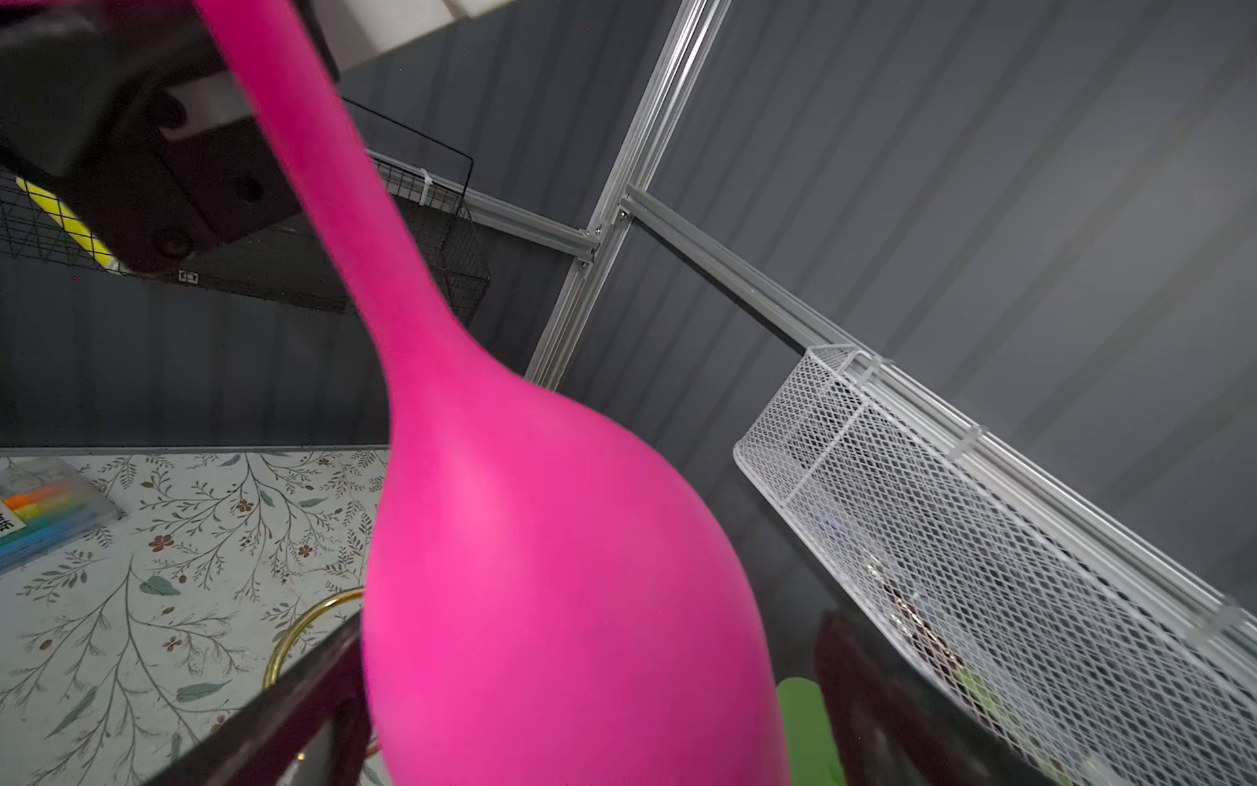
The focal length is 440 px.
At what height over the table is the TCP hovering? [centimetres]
about 42.8 cm

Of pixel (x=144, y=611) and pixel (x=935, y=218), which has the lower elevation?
pixel (x=144, y=611)

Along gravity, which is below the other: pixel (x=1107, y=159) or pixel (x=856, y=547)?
pixel (x=856, y=547)

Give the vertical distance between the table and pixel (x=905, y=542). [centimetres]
about 38.9 cm

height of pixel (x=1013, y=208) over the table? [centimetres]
about 60.6 cm

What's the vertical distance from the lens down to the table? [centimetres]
about 50.8 cm

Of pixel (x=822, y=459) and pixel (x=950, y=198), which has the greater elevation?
pixel (x=950, y=198)

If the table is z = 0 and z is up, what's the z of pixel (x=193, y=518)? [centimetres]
about 0.0 cm

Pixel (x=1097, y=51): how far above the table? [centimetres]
about 70.8 cm

